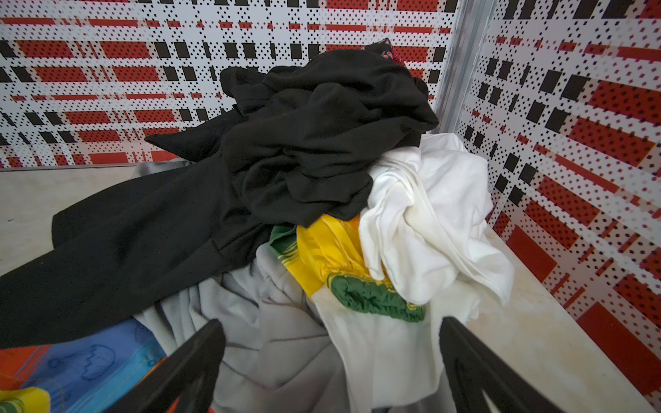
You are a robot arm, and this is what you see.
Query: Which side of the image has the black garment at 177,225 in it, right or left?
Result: left
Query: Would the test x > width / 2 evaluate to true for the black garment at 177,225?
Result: no
